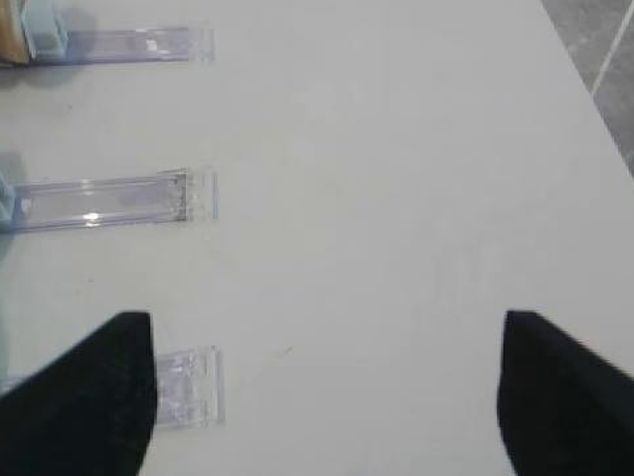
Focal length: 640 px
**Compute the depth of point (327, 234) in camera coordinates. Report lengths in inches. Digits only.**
15.3

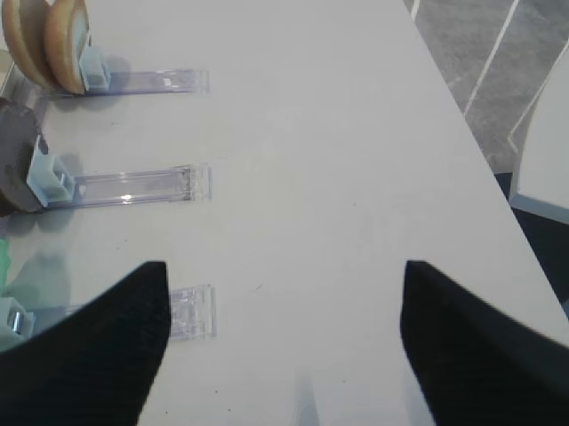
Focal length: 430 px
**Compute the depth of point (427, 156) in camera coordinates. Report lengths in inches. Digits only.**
17.0

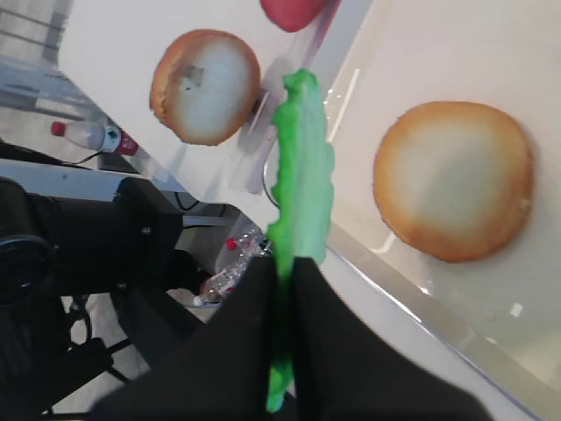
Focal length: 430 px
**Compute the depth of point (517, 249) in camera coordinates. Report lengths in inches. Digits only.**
9.8

